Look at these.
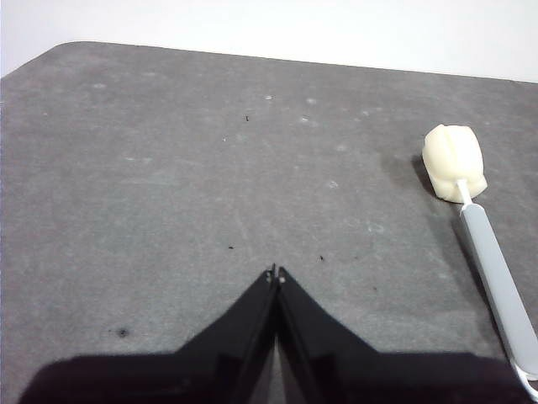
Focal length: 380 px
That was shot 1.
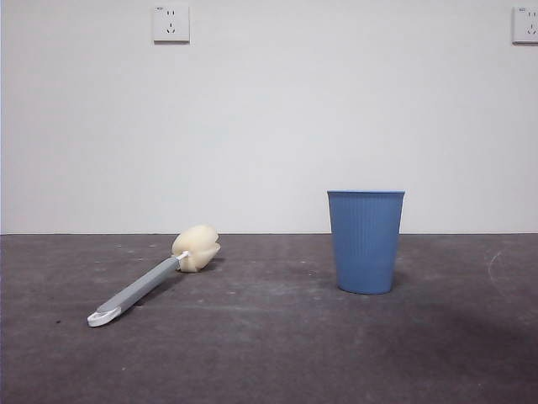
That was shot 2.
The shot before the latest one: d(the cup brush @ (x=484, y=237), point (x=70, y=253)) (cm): 32.1
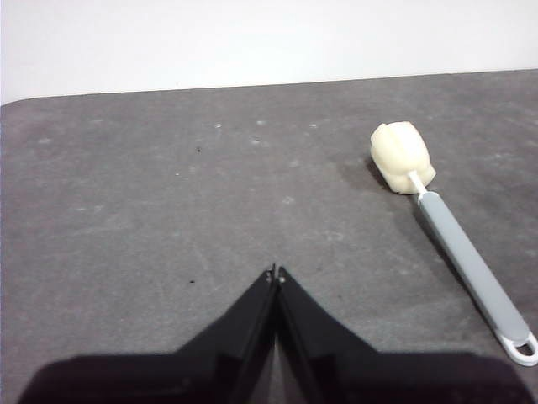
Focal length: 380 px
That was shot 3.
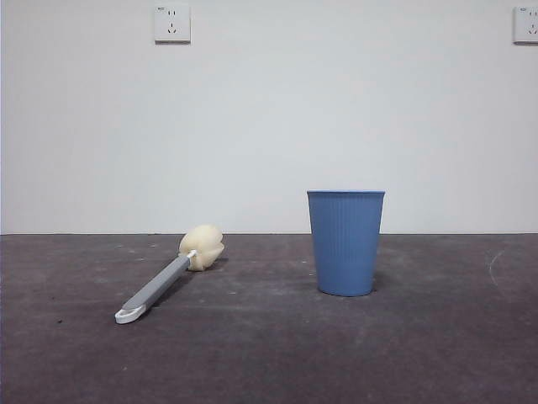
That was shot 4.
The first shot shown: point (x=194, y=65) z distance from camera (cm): 64.7
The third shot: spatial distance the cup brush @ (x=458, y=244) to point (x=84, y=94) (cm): 67.2
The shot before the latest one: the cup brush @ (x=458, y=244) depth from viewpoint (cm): 30.1
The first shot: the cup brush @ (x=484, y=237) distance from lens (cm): 31.2
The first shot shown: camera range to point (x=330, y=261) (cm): 29.8
